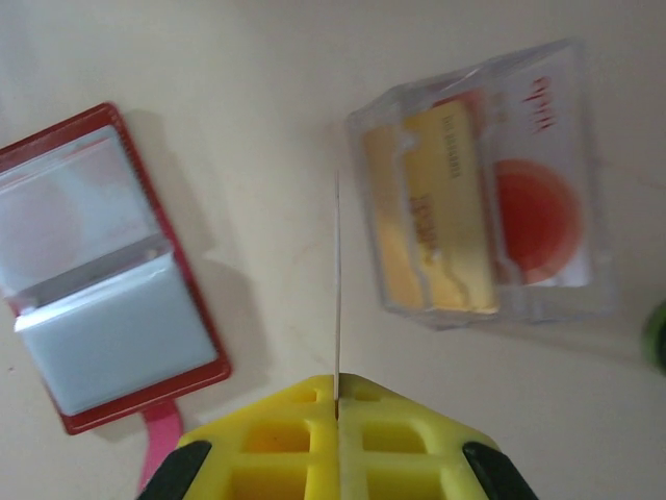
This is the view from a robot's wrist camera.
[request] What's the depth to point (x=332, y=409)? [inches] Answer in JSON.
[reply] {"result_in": 2.9}
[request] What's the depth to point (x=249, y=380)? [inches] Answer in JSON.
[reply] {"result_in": 9.0}
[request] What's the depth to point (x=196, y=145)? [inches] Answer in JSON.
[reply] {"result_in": 8.4}
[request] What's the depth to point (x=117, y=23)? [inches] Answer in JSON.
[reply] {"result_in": 8.1}
